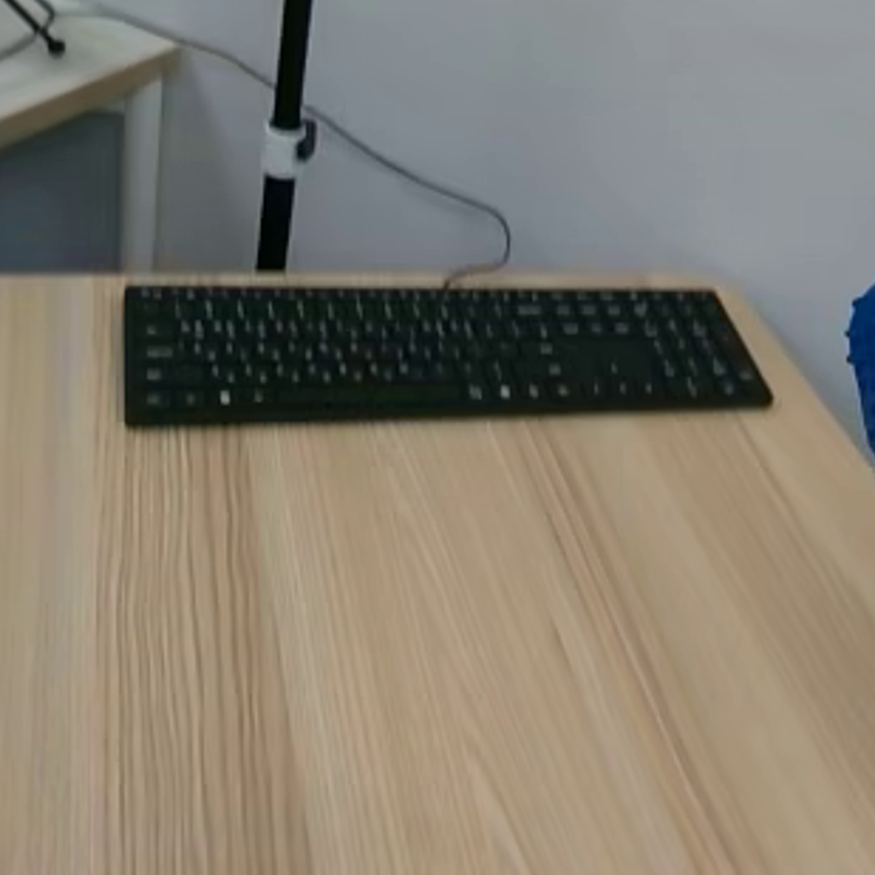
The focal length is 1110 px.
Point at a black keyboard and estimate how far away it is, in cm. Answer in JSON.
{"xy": [213, 355], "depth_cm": 65.5}
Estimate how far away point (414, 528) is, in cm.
59.9
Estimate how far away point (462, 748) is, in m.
0.498
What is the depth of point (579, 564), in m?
0.599
